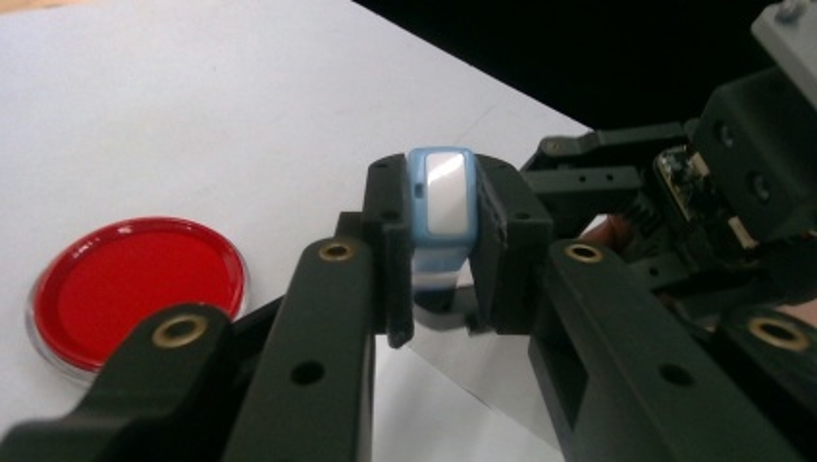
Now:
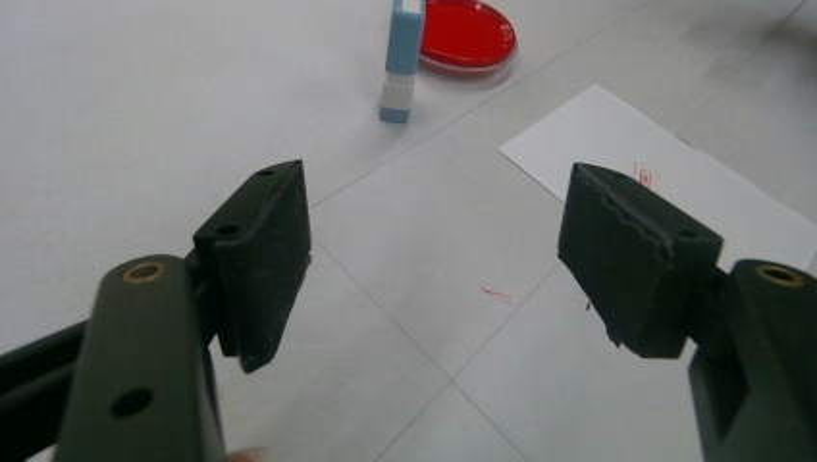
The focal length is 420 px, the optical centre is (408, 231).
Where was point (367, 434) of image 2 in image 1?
out of view
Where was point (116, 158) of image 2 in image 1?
out of view
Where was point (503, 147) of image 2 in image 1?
out of view
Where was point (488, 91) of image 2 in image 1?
hidden
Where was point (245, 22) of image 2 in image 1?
out of view
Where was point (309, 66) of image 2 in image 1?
out of view
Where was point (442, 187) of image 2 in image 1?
out of view
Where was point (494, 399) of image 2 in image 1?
out of view
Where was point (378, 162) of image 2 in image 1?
out of view
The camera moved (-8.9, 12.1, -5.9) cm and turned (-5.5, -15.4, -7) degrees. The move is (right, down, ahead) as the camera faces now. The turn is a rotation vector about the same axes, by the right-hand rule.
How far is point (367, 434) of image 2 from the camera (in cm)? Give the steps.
Same point in image 1: out of view, so can't triangulate
Estimated depth ≈ 13.6 cm
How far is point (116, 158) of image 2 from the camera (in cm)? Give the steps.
Same point in image 1: out of view, so can't triangulate
Estimated depth ≈ 17.8 cm
